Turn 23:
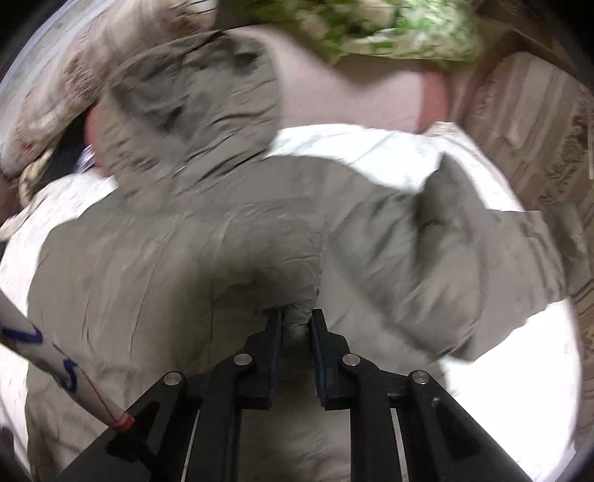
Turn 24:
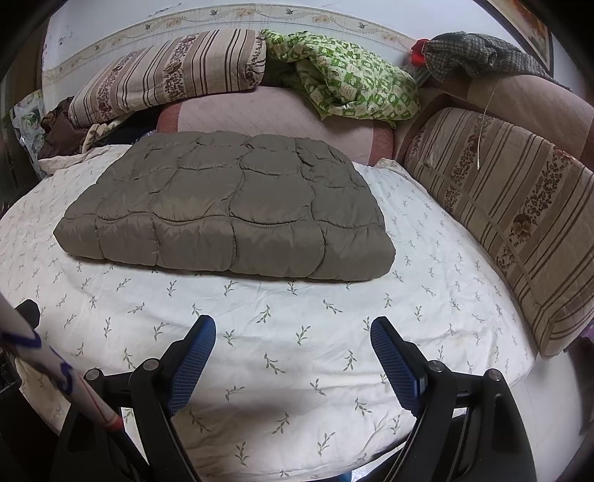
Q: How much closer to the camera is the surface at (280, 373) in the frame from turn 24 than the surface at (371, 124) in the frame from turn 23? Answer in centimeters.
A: 15.2 cm.
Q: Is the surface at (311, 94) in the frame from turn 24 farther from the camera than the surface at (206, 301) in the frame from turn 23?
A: Yes.
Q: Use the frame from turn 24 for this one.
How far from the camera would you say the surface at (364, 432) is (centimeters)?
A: 16.7 cm.
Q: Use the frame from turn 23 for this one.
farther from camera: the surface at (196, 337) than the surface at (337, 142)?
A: No.
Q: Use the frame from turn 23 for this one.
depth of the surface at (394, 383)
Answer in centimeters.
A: 6.6 cm.
